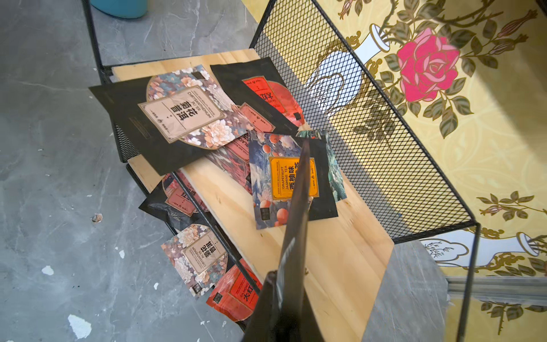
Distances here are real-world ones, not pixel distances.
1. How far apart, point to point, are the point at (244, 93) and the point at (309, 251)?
16 cm
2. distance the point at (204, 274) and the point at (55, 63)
35 cm
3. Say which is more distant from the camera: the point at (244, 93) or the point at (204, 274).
The point at (204, 274)
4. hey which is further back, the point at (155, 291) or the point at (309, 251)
The point at (155, 291)
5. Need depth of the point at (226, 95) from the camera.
19 cm
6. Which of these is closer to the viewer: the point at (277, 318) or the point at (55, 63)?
The point at (277, 318)
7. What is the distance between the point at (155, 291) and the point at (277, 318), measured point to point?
25 cm
